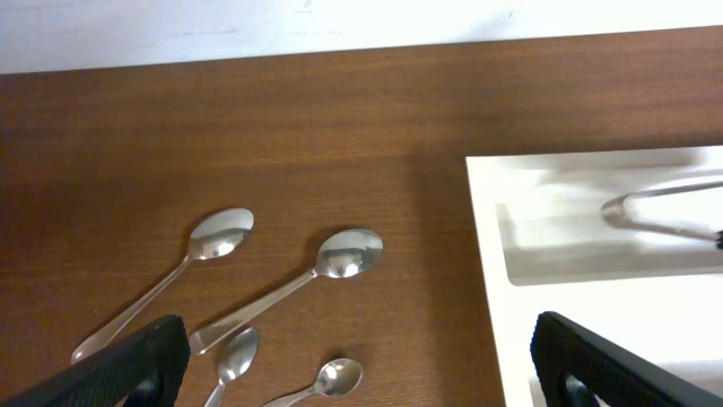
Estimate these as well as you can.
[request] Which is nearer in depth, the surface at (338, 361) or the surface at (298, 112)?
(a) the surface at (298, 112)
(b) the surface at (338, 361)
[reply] b
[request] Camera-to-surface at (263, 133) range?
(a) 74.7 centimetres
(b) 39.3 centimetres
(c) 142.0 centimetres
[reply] b
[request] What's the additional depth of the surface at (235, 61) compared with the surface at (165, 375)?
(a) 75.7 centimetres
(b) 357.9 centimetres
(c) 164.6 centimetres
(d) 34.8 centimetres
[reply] d
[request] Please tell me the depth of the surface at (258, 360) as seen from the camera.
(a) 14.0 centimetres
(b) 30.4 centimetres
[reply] b
